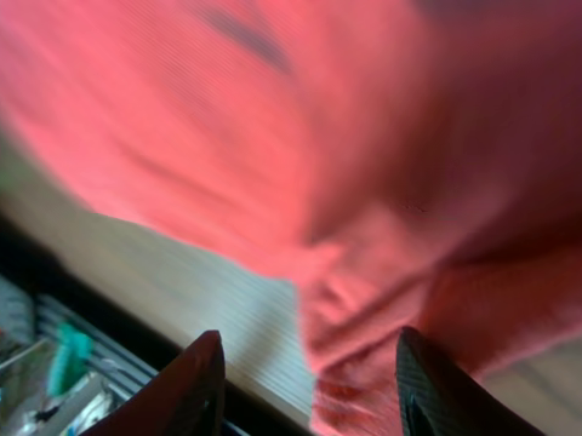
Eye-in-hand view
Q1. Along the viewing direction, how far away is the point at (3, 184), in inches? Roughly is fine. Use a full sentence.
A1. Looking through the camera, the point at (3, 184) is about 10 inches away.

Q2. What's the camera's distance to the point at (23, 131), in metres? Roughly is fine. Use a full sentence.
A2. Along the camera's viewing axis, the point at (23, 131) is 0.22 metres out.

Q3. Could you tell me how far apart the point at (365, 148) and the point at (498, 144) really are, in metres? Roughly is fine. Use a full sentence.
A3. distance from the point at (365, 148) to the point at (498, 144) is roughly 0.05 metres

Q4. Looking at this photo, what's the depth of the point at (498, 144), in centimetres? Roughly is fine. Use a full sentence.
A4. The estimated depth of the point at (498, 144) from the camera is 13 centimetres.

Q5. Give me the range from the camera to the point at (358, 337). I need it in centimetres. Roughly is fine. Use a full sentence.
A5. The range from the camera to the point at (358, 337) is 19 centimetres.

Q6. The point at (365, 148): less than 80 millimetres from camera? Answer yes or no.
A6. No

